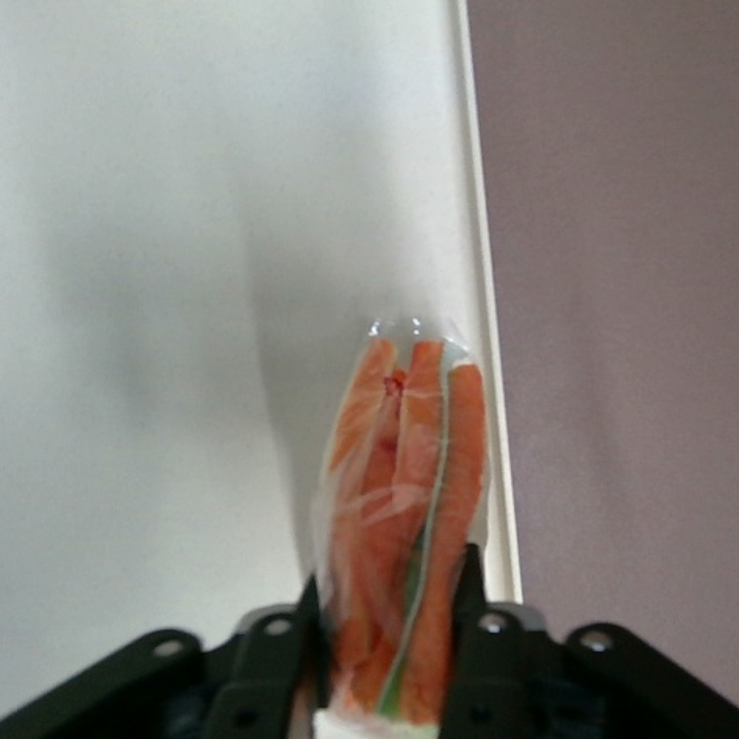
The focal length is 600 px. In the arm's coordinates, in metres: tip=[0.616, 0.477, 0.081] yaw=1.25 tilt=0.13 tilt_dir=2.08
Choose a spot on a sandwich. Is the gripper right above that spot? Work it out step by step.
Sandwich: pixel (402, 505)
Spot straight below the gripper: (405, 571)
Offset right in the picture ≈ -0.001 m
Offset up in the picture ≈ 0.021 m
Picture right, in the arm's axes = (cos(yaw), sin(yaw)) = (cos(1.25), sin(1.25)) = (0.315, 0.949)
Picture up, in the arm's axes = (-sin(yaw), cos(yaw)) = (-0.949, 0.315)
Move = offset right × picture right + offset up × picture up = -0.001 × (0.315, 0.949) + 0.021 × (-0.949, 0.315) = (-0.020, 0.006) m
Target = tip + move = (0.616, 0.477) + (-0.020, 0.006) = (0.596, 0.483) m
Distance to move = √((-0.020)² + 0.006²) = 0.021 m
Lined up (within 0.02 m)? 0.021 ≥ 0.02, so no
